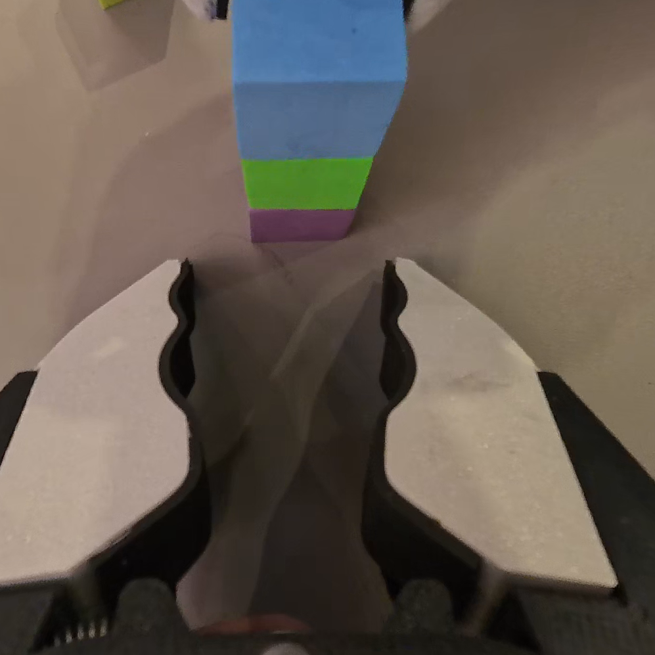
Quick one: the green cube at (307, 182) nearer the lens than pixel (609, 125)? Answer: Yes
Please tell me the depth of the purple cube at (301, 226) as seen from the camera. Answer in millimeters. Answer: 134 millimeters
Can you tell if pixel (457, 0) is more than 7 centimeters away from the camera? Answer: Yes
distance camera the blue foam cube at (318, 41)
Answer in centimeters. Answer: 7.4 centimeters
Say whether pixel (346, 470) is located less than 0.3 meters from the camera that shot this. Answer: Yes
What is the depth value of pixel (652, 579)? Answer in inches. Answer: 2.6 inches
